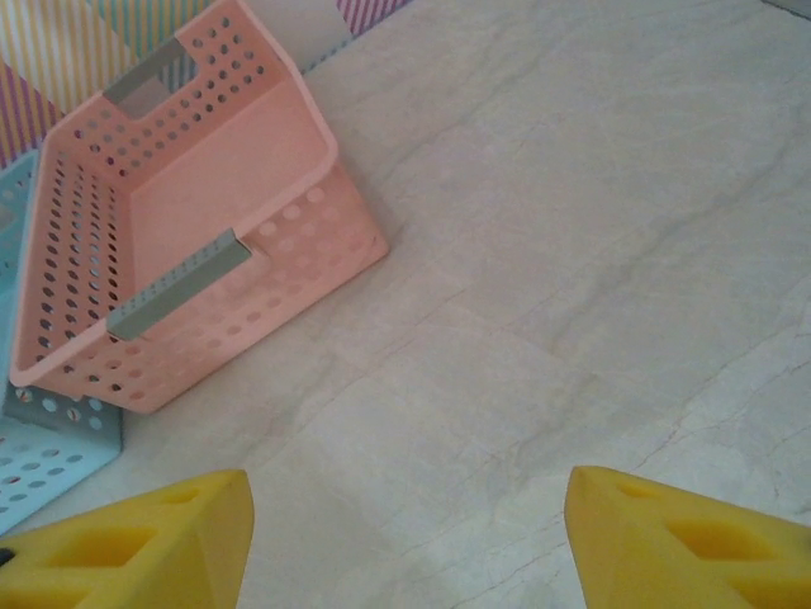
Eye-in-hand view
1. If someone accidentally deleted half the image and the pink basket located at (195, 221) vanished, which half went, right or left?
left
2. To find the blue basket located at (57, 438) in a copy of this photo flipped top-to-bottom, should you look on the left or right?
left
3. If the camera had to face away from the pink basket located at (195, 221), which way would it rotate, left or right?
right
